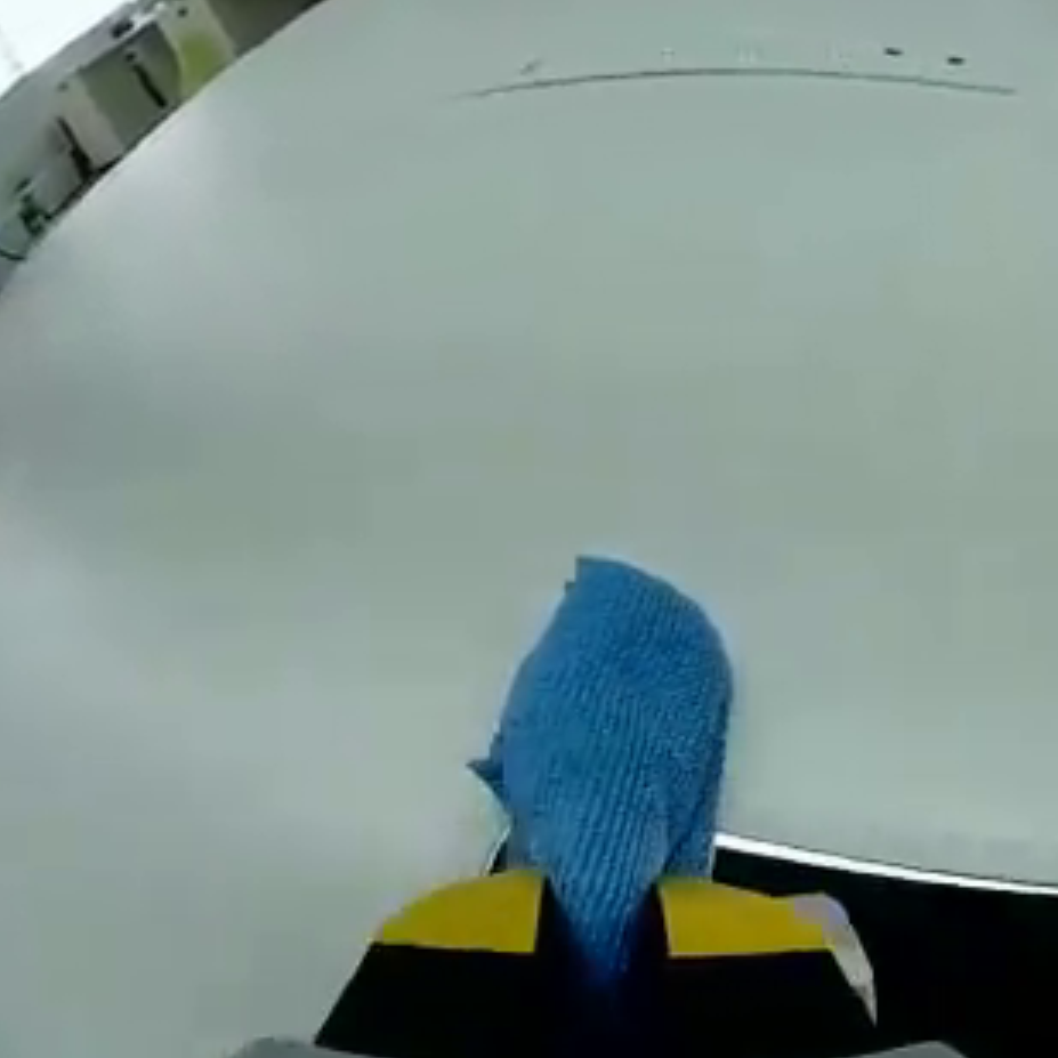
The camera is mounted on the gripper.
The blue cleaning cloth at (x=607, y=748) has a width of 1.5 inches.
The depth of the blue cleaning cloth at (x=607, y=748) is 4.0 inches.
